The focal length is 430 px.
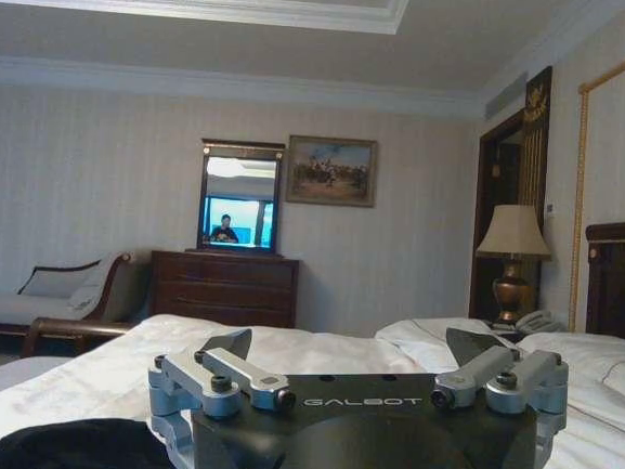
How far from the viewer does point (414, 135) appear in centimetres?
386.3

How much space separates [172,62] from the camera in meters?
3.692

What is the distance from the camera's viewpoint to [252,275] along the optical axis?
3.331m

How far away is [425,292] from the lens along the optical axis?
380.7cm

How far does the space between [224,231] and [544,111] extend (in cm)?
263.9

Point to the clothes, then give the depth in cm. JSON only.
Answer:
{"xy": [76, 456], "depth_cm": 56.8}

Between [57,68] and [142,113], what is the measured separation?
0.854m

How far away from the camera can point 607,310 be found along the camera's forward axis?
1.946m

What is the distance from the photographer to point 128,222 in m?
3.837

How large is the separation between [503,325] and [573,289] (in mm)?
417

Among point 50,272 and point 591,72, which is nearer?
point 591,72

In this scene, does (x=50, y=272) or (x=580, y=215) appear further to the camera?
(x=50, y=272)

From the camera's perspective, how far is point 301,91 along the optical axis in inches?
152.54

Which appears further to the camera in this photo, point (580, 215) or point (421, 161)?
point (421, 161)

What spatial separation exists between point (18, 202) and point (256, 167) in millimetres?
2125

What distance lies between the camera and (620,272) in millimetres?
1874

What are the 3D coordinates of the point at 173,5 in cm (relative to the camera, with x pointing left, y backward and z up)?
(92.6, -287.9, 152.7)

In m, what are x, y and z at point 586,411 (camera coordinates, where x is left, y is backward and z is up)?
(-0.533, -0.802, -0.344)
